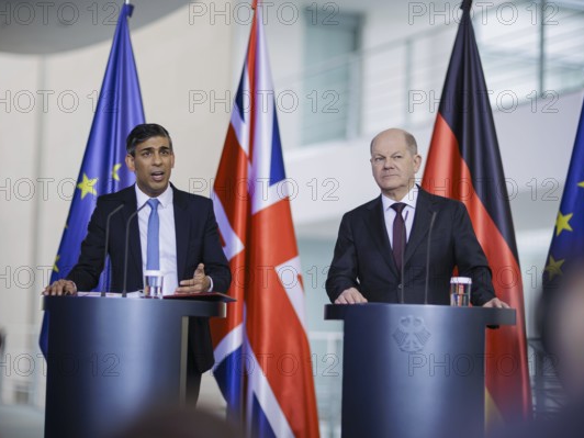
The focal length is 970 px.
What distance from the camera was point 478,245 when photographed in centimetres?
384

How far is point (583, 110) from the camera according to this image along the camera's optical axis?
194 inches

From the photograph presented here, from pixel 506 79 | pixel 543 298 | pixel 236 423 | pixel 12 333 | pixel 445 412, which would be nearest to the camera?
pixel 236 423

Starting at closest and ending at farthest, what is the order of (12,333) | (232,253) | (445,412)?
(445,412), (232,253), (12,333)

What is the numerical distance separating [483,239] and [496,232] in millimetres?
77

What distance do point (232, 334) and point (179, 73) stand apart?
7324 millimetres

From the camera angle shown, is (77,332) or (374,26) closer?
(77,332)

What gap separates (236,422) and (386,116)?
37.0ft

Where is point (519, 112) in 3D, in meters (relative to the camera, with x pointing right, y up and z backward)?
(1.92, 0.90, -8.12)

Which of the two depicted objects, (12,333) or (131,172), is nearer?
(131,172)

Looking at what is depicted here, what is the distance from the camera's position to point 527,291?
9.22m

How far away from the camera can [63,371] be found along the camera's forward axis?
328cm

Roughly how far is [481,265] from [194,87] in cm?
832

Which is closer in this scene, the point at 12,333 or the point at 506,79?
the point at 506,79

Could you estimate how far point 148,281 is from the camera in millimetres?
3403

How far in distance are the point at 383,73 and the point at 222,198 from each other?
7.51 m

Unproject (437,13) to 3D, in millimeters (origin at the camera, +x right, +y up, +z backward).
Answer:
(1818, 2566, -12070)

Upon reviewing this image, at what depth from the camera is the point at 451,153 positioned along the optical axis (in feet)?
16.4

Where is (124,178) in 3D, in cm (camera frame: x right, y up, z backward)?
(-91, 22, -525)

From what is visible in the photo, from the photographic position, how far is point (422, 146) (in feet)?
31.9

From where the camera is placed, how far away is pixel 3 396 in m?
11.6

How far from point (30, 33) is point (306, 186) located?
553 cm

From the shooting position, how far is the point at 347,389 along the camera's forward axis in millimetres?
3382
